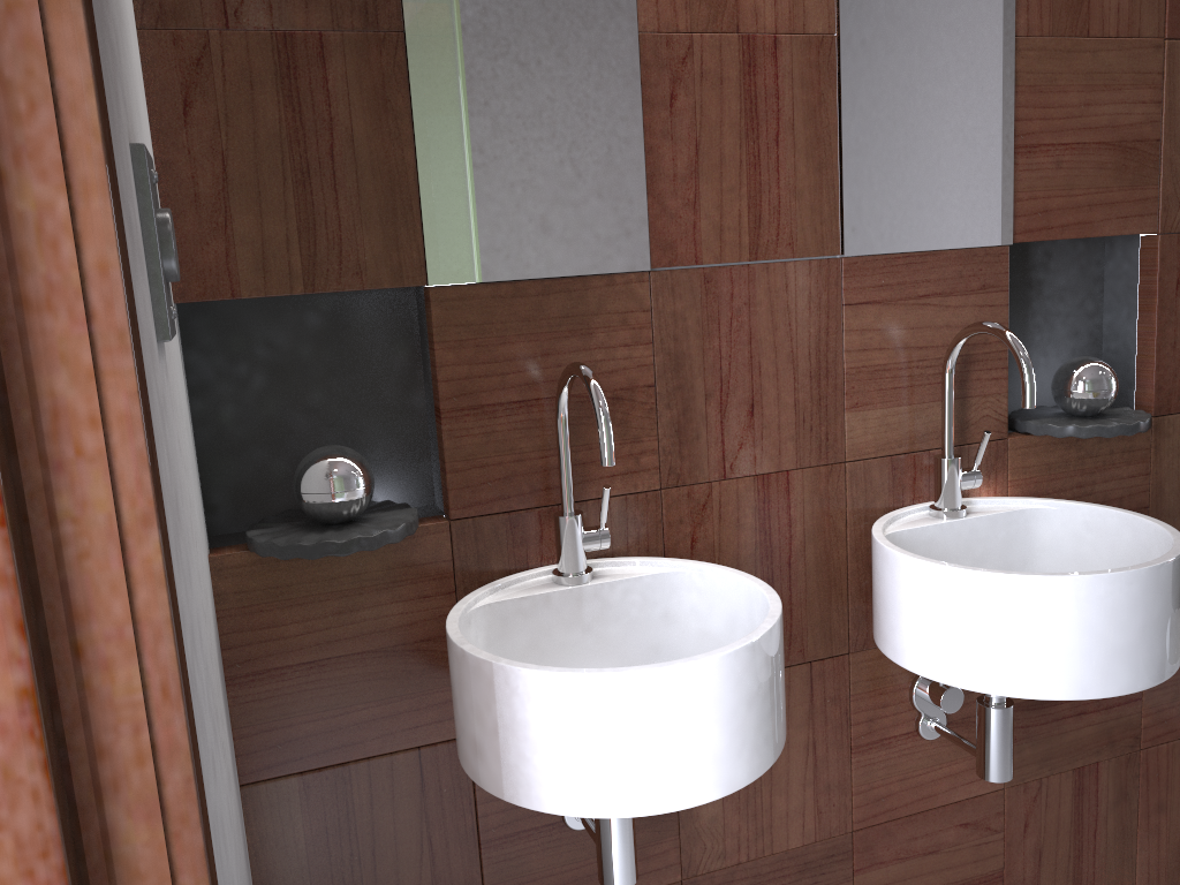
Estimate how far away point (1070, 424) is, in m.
1.742
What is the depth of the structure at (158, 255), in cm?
90.2
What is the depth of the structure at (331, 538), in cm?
135.0
